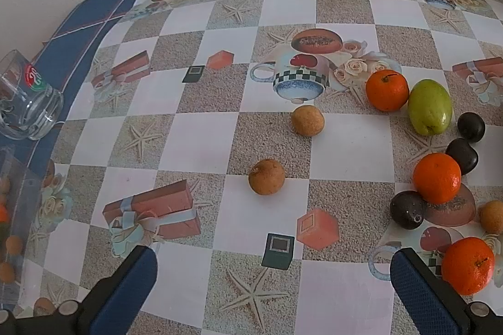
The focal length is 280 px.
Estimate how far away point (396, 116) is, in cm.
22.3
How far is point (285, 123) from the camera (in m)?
0.238
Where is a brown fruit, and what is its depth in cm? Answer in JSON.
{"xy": [267, 176], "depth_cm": 19.6}
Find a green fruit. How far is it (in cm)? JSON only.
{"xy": [430, 105], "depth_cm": 18.6}
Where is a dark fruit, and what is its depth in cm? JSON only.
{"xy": [471, 125], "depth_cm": 18.9}
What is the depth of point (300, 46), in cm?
27.4
